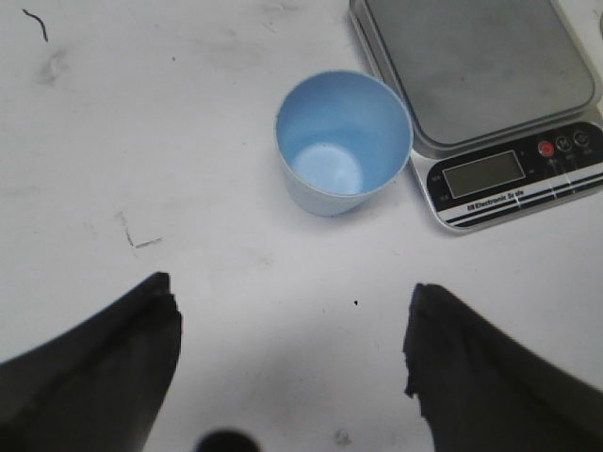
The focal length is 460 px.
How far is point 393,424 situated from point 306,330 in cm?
7.7

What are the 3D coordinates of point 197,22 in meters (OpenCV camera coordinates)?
(-0.081, -0.141, 0.358)

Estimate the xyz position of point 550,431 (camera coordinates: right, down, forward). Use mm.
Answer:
(35, 32, 66)

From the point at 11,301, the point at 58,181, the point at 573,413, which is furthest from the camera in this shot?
the point at 58,181

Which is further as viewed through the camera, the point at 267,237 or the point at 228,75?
the point at 228,75

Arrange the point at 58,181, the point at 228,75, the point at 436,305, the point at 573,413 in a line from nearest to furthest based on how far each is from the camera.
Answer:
1. the point at 573,413
2. the point at 436,305
3. the point at 58,181
4. the point at 228,75

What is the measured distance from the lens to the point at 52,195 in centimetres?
31.1

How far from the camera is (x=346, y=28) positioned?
1.202 feet

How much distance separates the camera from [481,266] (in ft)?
1.05

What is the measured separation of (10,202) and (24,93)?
0.265ft

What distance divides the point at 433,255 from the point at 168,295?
24.4cm

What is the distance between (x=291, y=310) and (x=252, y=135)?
0.418ft

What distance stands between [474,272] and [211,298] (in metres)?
0.18

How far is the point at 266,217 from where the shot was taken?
12.55 inches

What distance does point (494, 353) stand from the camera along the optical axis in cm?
8.2

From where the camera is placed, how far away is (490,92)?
0.31m

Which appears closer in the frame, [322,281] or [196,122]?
[322,281]

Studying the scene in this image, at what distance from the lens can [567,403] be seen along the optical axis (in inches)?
2.65

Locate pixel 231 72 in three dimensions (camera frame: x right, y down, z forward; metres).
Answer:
(-0.053, -0.100, 0.348)

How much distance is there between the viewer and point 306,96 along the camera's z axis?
279 mm

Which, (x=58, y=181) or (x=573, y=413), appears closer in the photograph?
(x=573, y=413)

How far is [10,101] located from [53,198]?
81 millimetres
